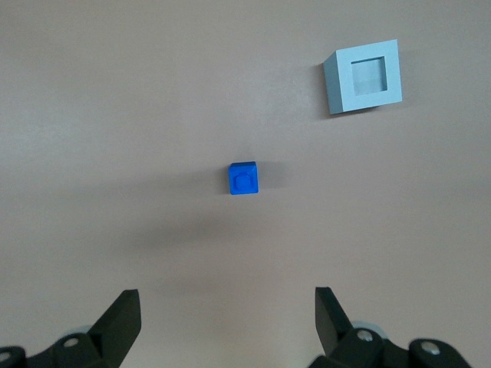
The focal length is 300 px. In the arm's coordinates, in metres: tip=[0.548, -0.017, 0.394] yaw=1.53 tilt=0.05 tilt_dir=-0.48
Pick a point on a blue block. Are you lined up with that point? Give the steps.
Blue block: pixel (362, 74)
Where the gripper would land: (247, 182)
Error right in the image ≈ 0.178 m
Error up in the image ≈ 0.164 m
Image right, in the arm's axes = (cos(yaw), sin(yaw)) = (cos(1.53), sin(1.53)) = (0.041, 0.999)
Image up, in the arm's axes = (-sin(yaw), cos(yaw)) = (-0.999, 0.041)
Move = error right × image right + error up × image up = 0.178 × (0.041, 0.999) + 0.164 × (-0.999, 0.041) = (-0.157, 0.185) m
Goal = tip + move = (0.548, -0.017) + (-0.157, 0.185) = (0.391, 0.168) m
Length of the move = √((-0.157)² + 0.185²) = 0.243 m
Lined up (within 0.02 m)? 0.243 ≥ 0.02, so no
